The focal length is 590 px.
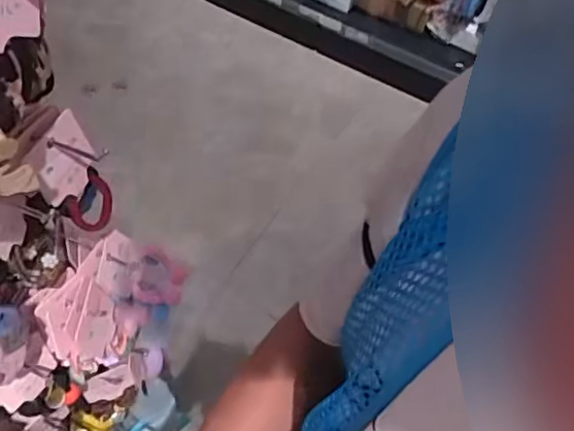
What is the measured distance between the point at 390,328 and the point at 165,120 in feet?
6.277

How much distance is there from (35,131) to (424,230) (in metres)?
0.269

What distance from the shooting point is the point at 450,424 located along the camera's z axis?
10.87 inches

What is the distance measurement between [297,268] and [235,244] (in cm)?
28.8

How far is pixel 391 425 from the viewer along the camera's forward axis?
0.303 meters

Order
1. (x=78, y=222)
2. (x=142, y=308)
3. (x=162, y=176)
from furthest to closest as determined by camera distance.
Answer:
(x=162, y=176) → (x=142, y=308) → (x=78, y=222)

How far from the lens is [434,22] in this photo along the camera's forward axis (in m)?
2.081

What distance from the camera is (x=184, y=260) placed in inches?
73.01

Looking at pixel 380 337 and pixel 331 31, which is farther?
pixel 331 31

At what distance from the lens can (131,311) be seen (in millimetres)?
555

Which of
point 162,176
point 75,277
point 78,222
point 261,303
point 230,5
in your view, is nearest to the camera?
point 78,222

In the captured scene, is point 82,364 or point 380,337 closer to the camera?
point 380,337

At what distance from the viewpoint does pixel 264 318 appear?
1671mm

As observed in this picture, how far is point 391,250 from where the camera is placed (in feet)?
1.161

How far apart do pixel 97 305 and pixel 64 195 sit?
12.7 centimetres

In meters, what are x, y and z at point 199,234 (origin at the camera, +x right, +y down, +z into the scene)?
(-0.280, 0.061, 1.863)

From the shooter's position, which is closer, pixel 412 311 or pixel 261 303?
pixel 412 311

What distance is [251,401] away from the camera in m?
0.478

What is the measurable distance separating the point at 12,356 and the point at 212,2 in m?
2.238

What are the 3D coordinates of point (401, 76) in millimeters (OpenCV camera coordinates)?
(419, -512, 2219)

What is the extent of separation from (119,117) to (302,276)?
919 millimetres

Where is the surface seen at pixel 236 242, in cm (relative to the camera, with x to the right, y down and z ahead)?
(-16.5, 8.9, 191.1)

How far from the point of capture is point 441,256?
12.37 inches
